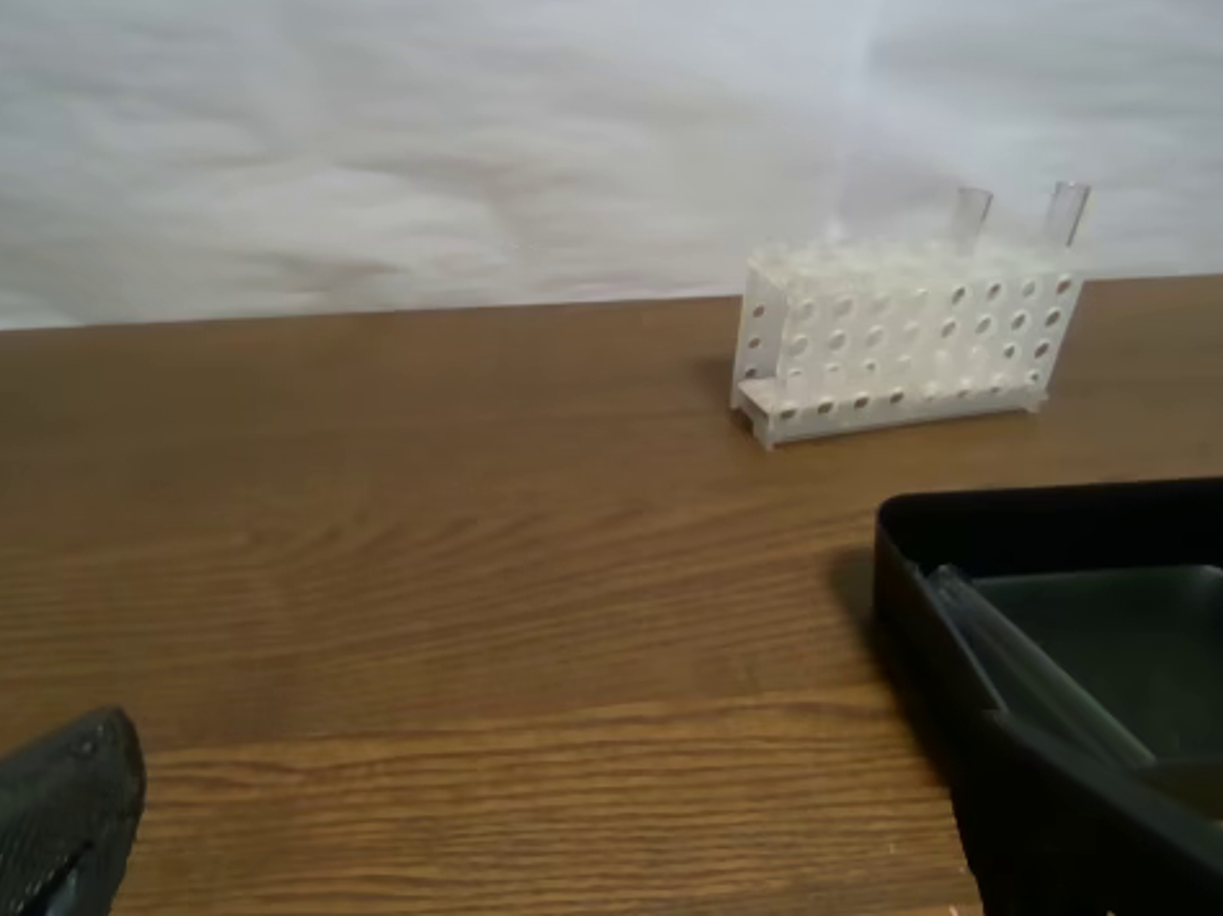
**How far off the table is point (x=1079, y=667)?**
Around 0.0 inches.

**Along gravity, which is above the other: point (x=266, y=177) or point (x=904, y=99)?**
Point (x=904, y=99).

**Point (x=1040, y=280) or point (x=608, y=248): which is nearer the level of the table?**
Point (x=608, y=248).

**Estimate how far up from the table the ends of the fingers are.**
Around 6.5 inches.

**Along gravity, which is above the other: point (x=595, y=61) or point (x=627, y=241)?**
Point (x=595, y=61).

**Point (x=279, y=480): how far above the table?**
Around 0.0 inches.

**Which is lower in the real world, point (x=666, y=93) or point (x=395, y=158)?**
Point (x=395, y=158).

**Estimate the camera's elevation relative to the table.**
Around 9.7 inches.

